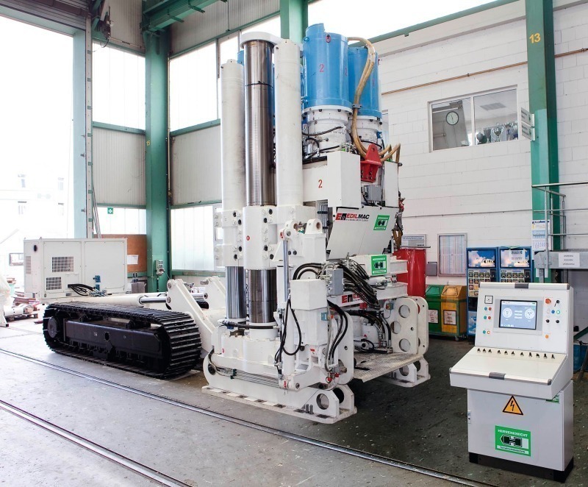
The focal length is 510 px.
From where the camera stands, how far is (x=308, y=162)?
17.9 feet

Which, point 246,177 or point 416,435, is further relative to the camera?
point 246,177

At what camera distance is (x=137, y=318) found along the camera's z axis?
7.09 metres

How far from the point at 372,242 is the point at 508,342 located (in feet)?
7.12

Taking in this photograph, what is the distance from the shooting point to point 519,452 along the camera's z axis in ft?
12.0

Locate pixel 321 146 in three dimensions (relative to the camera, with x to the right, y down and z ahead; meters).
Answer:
(0.29, -1.03, 5.45)

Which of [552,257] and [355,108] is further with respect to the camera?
[552,257]

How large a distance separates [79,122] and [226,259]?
10.2 m

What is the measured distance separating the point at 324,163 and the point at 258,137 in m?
0.78

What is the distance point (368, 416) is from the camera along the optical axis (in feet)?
16.6

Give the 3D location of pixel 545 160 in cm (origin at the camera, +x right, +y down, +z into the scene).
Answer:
(384, -128, 786)

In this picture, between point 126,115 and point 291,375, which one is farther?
point 126,115

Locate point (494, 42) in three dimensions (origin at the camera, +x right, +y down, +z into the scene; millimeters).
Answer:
(3411, -3424, 8750)

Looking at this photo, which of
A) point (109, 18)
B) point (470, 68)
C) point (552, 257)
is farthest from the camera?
point (109, 18)

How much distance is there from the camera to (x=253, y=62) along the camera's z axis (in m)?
5.49

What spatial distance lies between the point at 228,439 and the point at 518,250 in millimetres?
5680

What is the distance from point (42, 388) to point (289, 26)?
8.43m

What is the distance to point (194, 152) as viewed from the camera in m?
15.0

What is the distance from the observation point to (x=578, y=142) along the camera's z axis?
26.0 feet

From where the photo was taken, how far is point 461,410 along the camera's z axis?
5148 mm

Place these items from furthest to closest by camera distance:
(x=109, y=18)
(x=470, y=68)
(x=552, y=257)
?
(x=109, y=18)
(x=470, y=68)
(x=552, y=257)

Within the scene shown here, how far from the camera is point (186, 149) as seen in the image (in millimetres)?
15289

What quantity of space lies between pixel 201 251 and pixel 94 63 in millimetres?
6166
